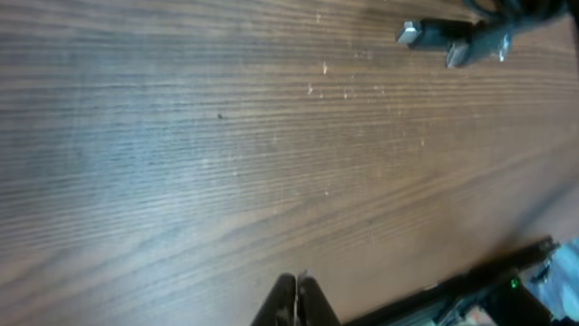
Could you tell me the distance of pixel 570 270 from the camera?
873mm

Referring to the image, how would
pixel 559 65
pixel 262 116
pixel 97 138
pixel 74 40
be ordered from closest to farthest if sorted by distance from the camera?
pixel 74 40 → pixel 97 138 → pixel 262 116 → pixel 559 65

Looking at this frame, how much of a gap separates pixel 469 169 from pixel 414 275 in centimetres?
15.2

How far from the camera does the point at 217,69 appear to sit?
0.128m

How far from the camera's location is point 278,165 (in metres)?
0.172

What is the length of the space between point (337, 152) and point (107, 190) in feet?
0.357

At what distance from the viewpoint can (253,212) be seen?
0.187 m

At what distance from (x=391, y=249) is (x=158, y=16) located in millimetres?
257

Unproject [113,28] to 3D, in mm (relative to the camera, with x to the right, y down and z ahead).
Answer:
(-53, -40, 106)

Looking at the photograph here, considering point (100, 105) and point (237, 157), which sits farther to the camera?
point (237, 157)

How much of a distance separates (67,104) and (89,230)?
6.0 centimetres

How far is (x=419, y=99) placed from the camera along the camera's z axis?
18.7 centimetres

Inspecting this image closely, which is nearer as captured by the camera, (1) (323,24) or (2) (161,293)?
(1) (323,24)

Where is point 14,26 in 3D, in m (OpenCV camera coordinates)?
(-0.074, -0.037, 0.096)

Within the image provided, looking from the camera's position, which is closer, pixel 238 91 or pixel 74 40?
pixel 74 40

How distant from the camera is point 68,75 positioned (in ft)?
0.357

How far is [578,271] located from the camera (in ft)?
2.817

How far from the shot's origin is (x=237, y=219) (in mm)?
185

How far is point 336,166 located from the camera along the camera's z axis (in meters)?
0.193

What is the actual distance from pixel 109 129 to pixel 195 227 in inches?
2.72

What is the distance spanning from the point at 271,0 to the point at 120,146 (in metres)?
0.076

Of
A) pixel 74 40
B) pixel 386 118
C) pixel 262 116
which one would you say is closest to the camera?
pixel 74 40

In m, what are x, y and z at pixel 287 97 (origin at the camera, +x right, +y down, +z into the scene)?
(-0.001, -0.028, 0.149)
